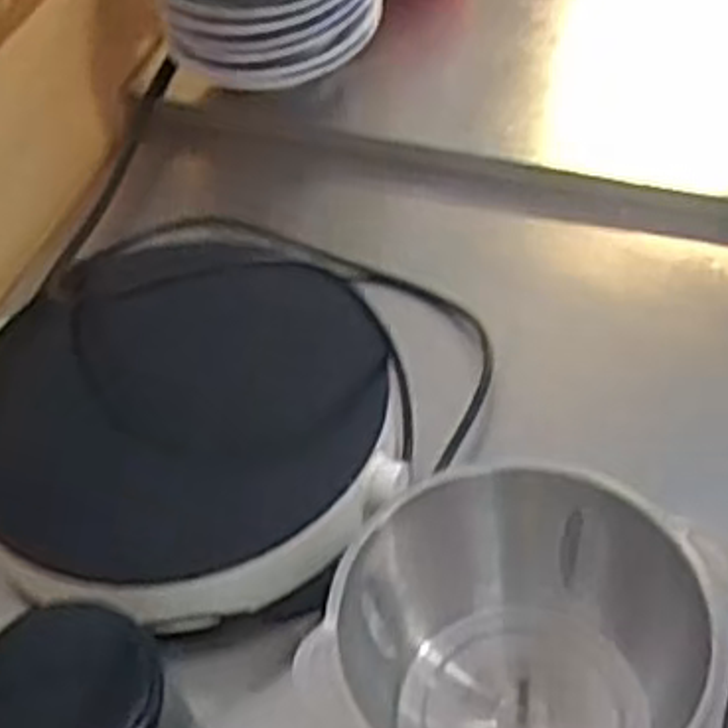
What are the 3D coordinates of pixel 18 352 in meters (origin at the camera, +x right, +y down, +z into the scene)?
(-0.210, -0.007, 0.721)

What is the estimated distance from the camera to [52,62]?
967mm

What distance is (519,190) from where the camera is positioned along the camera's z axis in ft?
2.850

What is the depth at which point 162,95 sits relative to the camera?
940 mm

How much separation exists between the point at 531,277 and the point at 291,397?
203mm

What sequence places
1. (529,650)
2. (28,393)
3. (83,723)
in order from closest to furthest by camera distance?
(83,723) < (529,650) < (28,393)

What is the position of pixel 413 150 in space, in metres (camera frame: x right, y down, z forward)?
(0.037, -0.163, 0.906)

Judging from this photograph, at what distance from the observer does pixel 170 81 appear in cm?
93.0

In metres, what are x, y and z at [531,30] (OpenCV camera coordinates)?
(0.137, -0.274, 0.975)

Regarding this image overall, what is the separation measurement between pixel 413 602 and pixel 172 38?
494 millimetres

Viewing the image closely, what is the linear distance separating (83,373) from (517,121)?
1.325 feet

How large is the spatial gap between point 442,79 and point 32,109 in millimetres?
347

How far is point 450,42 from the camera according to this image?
3.101 feet

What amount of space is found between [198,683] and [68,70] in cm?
54.3

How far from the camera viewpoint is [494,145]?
0.900 m

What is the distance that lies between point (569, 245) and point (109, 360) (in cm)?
32.9

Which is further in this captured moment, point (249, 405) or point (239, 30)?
point (239, 30)

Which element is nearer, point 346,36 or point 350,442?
point 350,442

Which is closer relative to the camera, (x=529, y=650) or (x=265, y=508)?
(x=529, y=650)

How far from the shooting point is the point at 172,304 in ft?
2.219

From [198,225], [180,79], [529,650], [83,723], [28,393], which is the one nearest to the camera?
[83,723]

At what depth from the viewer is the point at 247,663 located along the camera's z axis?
2.206 ft

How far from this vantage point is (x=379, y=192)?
88.2 centimetres
